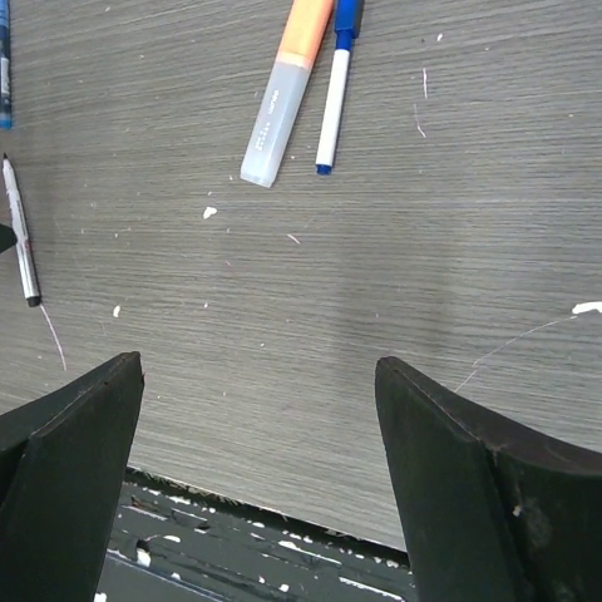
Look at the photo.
Prompt: If the true camera distance of the white pen at pixel (15, 206) were mistakenly recorded as the distance of the orange-ended pen at pixel (305, 28), would the recorded value for the orange-ended pen at pixel (305, 28) be too low or too high? Answer in JSON.
Response: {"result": "too high"}

Prompt: Which of the white pen at pixel (15, 206) or the orange-ended pen at pixel (305, 28) would a ball rolled straight from the camera at constant speed take longer to hit, if aimed at each in turn? Answer in JSON.
Response: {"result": "the white pen"}

Prompt: In the camera view, does sliding the white pen at pixel (15, 206) away from the orange-ended pen at pixel (305, 28) mean moving it left or right? Answer in JSON.
Response: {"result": "left"}

Prompt: After a left-right mirror of this image, would the white pen at pixel (15, 206) sit in the right or left half? Answer in JSON.
Response: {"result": "right"}

